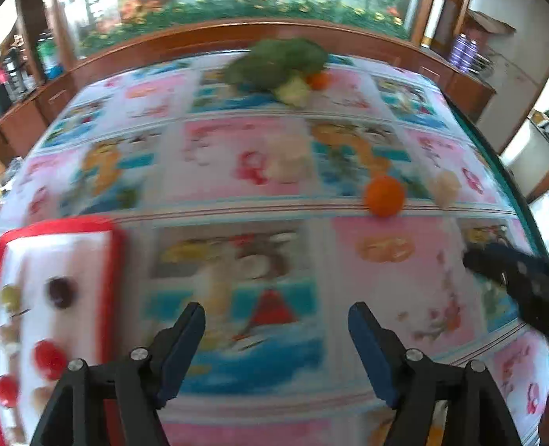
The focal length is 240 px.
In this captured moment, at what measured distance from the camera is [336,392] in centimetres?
12.1

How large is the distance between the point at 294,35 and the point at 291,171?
1030mm

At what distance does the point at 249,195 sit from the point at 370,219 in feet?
0.339

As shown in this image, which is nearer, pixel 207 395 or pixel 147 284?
pixel 207 395

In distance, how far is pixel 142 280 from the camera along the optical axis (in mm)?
156

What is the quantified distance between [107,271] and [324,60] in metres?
0.339

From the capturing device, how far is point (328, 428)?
0.352 ft

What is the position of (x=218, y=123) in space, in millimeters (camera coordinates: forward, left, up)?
(258, 64, 116)

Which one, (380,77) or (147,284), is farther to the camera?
(380,77)

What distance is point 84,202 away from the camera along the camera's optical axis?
0.194 meters

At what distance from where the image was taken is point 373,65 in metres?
0.359

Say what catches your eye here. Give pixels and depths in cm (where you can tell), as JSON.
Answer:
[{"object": "red-rimmed white tray", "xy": [58, 231]}, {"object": "small orange fruit", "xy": [320, 80], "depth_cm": 29.9}, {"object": "broccoli", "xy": [279, 65], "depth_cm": 24.7}, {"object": "dark fruit", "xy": [60, 292]}]

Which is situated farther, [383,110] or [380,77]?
[380,77]

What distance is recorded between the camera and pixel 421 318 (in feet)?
0.485

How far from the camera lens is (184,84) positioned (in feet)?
1.027

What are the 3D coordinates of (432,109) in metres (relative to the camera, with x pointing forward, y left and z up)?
(0.332, -0.282, 0.212)

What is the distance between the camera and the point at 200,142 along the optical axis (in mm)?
238

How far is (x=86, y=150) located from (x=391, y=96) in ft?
1.533
